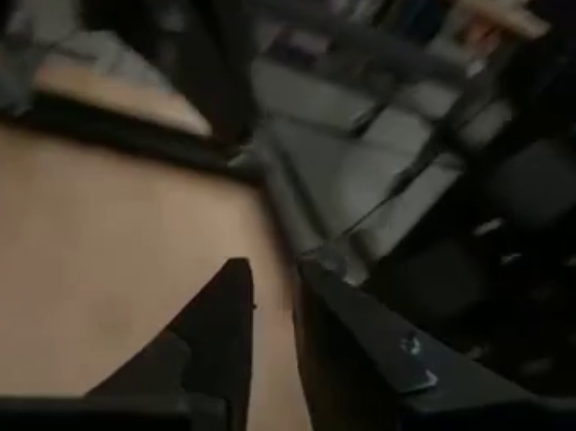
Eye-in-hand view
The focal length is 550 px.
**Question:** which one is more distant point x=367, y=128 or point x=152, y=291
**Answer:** point x=367, y=128

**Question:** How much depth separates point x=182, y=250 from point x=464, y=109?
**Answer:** about 2.15 metres

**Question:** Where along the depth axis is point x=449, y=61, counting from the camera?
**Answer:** about 2.64 metres

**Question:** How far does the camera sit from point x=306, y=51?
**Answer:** about 2.57 metres

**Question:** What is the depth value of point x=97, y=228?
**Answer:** about 0.49 metres

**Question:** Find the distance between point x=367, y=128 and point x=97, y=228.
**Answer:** about 3.11 metres

